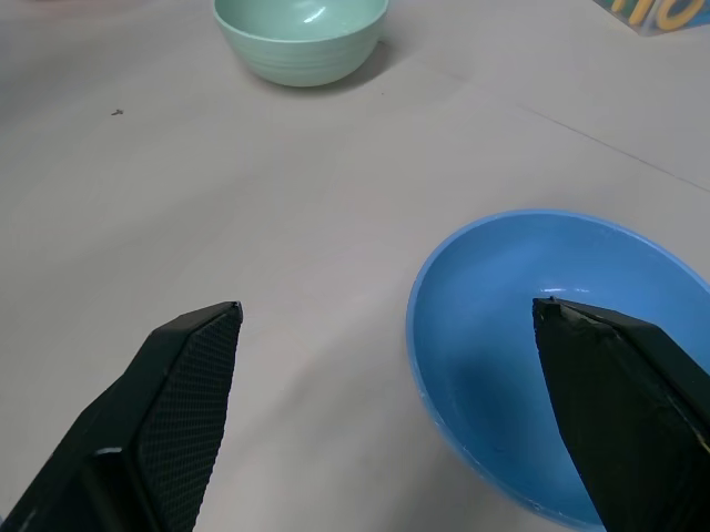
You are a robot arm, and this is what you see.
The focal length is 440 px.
[request] So how much further back is the spot at (346, 370) than the spot at (205, 366), then?
[reply] 0.130 metres
[request] Which is further into the scene, the spot at (581, 463) or the spot at (513, 231)?
[reply] The spot at (513, 231)
[request] How far off is the spot at (210, 229) from whoever took this picture?
[reply] 0.263 metres
[request] Is the spot at (592, 275) more remote from the camera than the spot at (252, 264)?
[reply] No
[request] Any idea how far the spot at (592, 275) is from the spot at (205, 366)?
[reply] 0.194 metres
[request] Taking depth into account, what's the distance between the spot at (513, 231) and the spot at (252, 264)?
[reply] 0.140 metres
